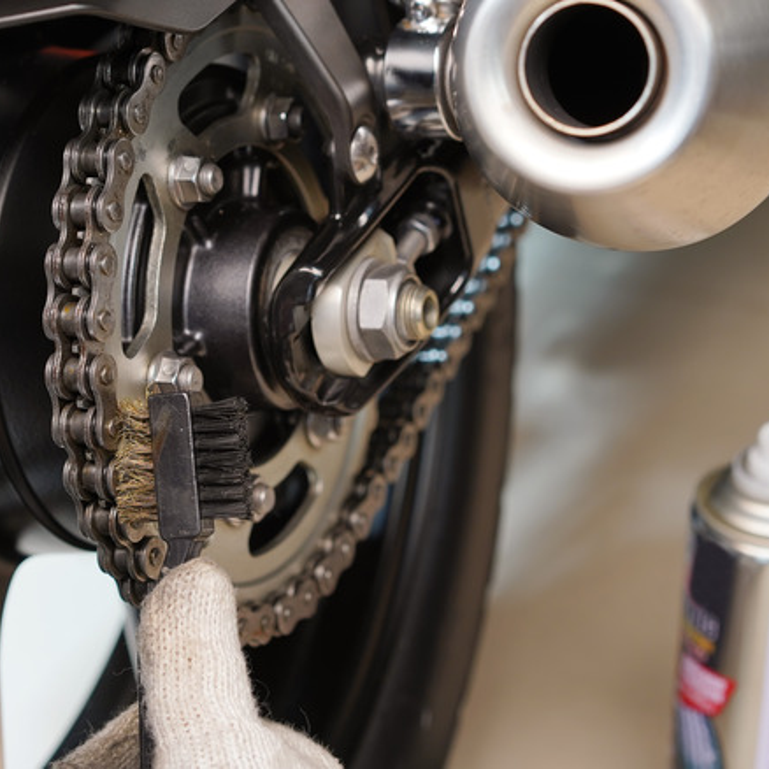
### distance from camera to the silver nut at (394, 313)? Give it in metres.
about 0.735 m

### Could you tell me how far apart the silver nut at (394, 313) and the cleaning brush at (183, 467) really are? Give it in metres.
about 0.104 m

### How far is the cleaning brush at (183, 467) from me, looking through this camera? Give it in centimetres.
about 67.8 cm

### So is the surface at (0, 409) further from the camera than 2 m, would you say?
no

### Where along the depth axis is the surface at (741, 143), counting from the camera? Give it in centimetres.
about 65.1 cm

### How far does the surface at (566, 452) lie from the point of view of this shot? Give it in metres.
about 1.150 m

